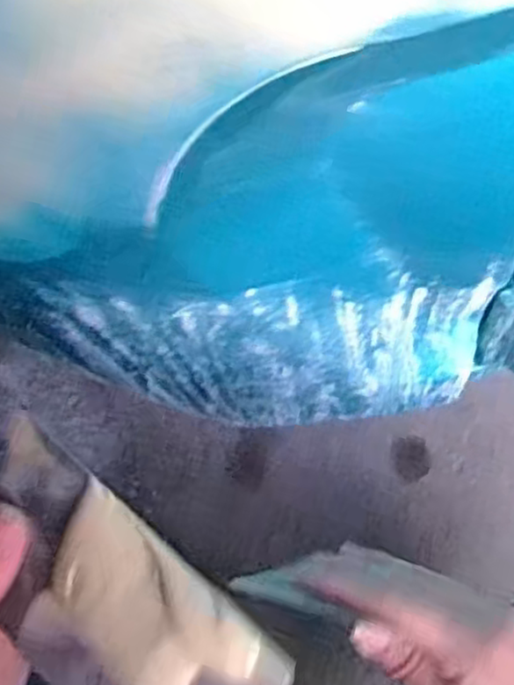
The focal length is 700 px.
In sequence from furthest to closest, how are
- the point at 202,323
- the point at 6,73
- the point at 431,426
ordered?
the point at 431,426 → the point at 202,323 → the point at 6,73

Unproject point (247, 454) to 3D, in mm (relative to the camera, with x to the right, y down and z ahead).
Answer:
(-11, 152, 991)

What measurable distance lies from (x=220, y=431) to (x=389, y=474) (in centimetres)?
24.1

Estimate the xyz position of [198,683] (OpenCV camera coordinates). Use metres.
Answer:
(-0.020, 0.118, 0.260)

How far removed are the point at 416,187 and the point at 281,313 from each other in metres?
0.11

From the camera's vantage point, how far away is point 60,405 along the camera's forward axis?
1.06 meters

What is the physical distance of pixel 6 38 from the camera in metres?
0.21

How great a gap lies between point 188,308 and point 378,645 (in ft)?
0.63

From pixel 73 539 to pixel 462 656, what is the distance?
0.579 feet

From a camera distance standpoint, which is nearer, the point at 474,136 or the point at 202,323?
the point at 474,136

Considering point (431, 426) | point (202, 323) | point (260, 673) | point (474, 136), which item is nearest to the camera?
point (260, 673)

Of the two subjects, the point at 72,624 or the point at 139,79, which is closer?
the point at 139,79

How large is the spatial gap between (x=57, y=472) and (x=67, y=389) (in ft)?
2.61

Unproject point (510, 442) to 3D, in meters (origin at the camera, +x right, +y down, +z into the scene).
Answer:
(0.351, 0.136, 0.958)

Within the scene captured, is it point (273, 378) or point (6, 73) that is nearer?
point (6, 73)

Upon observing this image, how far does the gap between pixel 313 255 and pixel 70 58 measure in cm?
19.2

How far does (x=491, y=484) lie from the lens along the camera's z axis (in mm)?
934

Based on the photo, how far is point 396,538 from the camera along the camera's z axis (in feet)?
3.02

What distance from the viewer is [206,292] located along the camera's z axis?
0.37m

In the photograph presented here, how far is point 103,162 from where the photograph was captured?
271 millimetres

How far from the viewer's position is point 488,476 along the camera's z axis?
36.98 inches

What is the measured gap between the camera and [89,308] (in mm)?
378

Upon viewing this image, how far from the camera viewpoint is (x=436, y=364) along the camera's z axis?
0.57 meters
